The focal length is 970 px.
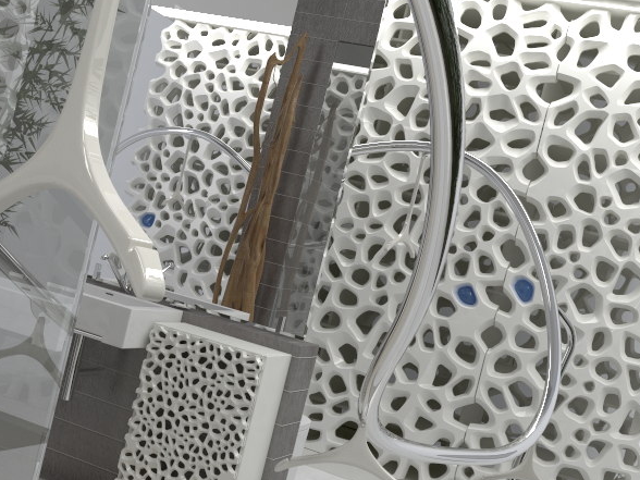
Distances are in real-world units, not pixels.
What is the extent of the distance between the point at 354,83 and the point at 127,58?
1.70 meters

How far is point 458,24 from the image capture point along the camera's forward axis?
6.02m

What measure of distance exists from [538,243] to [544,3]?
1858mm

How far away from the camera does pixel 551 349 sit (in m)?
4.29

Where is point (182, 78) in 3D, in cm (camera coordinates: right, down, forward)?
(-58, -68, 408)

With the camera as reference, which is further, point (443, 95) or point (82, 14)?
point (82, 14)

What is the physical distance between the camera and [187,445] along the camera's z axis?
349 centimetres

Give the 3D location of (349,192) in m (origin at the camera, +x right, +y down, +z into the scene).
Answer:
(0.19, -0.30, 6.16)

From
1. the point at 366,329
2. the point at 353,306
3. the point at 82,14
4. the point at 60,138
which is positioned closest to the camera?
the point at 60,138

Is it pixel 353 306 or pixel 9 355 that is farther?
pixel 353 306

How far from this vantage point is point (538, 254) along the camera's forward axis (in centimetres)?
466

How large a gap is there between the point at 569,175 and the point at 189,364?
303cm

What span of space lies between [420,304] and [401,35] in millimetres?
4568

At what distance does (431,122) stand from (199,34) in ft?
8.57

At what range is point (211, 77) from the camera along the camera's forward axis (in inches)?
159

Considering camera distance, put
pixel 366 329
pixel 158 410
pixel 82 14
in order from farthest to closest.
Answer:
pixel 366 329, pixel 158 410, pixel 82 14

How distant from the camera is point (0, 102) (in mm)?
1858

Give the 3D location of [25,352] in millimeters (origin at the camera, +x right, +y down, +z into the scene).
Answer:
(-648, 247, 2100)

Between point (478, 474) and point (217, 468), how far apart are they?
2455 mm

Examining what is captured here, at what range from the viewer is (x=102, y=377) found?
3942 millimetres

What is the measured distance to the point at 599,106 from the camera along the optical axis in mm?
7896

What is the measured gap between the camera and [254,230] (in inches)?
154

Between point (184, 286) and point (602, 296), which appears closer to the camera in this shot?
point (184, 286)
